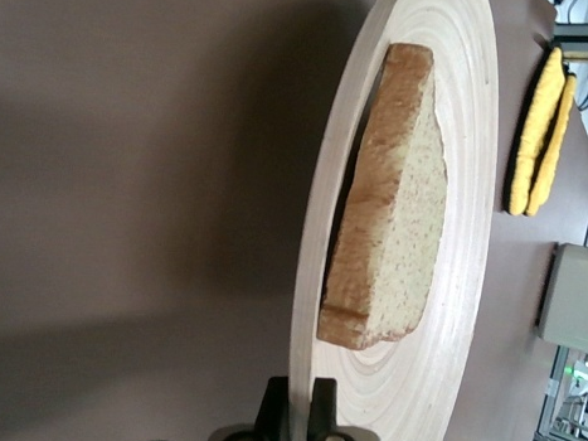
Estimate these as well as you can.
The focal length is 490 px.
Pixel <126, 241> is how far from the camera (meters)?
0.195 m

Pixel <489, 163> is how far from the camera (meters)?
0.348 m

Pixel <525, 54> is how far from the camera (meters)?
0.593 m

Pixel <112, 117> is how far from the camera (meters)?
0.181 m

